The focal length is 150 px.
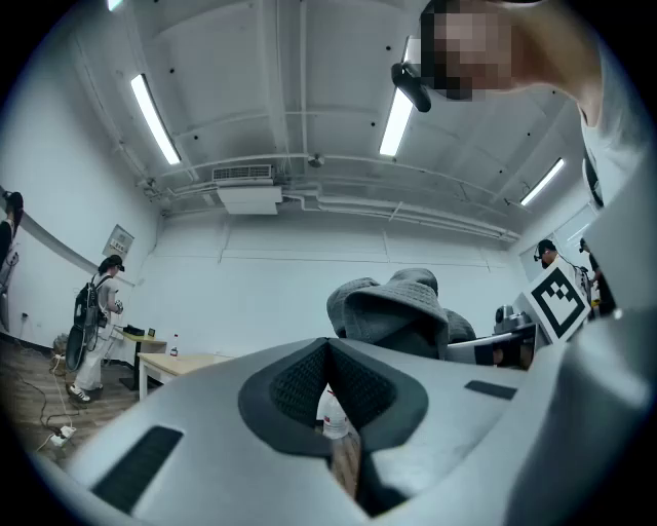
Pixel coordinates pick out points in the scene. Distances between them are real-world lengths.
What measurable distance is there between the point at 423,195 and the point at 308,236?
2.218 metres

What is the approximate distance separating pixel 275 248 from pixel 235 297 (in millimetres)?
959

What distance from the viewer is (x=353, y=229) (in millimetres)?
2654

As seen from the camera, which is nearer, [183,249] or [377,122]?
[377,122]

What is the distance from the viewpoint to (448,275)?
7.762 ft

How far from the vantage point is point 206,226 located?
2515 millimetres

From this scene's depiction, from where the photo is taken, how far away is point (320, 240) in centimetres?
250.8

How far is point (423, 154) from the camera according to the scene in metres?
2.238

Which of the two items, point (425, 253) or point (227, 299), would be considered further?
point (425, 253)

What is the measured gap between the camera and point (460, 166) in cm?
222.5

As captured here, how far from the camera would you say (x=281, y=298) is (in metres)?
2.054

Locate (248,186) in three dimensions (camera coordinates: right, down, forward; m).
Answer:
(-1.132, -1.097, 1.985)

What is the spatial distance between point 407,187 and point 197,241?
12.599 ft

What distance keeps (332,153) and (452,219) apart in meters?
2.386

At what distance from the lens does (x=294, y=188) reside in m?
2.138

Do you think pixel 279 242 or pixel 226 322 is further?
pixel 279 242

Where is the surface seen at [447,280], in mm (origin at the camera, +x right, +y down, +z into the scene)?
(2099, 332, 2320)
